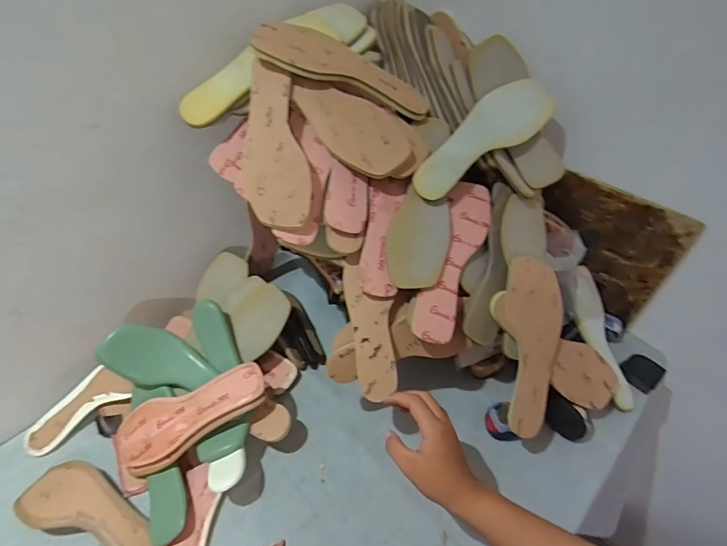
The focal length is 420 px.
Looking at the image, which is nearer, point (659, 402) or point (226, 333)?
point (226, 333)

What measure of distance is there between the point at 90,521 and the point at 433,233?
23.69 inches

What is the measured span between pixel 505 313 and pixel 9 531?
74.5 centimetres

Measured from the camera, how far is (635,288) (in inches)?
27.93

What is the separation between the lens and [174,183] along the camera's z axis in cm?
70.2

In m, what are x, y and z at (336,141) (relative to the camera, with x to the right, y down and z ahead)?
(-0.036, -0.173, 0.555)

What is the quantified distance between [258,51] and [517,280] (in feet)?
1.487

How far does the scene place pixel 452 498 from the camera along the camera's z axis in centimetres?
42.6

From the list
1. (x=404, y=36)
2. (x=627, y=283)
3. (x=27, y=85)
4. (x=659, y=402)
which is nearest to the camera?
(x=27, y=85)

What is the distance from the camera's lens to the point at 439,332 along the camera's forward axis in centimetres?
56.5

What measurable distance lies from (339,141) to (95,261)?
0.416m

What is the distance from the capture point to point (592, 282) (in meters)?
0.743

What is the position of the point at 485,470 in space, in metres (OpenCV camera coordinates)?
(0.180, 0.289, 0.621)

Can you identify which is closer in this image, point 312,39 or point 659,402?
point 312,39

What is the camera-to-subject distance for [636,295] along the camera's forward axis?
28.21 inches

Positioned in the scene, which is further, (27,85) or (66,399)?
(66,399)

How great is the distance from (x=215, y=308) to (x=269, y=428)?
20.4 cm

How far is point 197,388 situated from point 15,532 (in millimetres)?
305

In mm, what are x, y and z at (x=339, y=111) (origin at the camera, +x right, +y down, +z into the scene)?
(-32, -214, 559)

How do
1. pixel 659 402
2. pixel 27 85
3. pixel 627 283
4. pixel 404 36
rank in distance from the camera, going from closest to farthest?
pixel 27 85, pixel 404 36, pixel 627 283, pixel 659 402

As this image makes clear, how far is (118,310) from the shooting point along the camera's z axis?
2.293 ft

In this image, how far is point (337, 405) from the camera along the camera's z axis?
0.691 metres

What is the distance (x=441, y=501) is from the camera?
0.429 metres
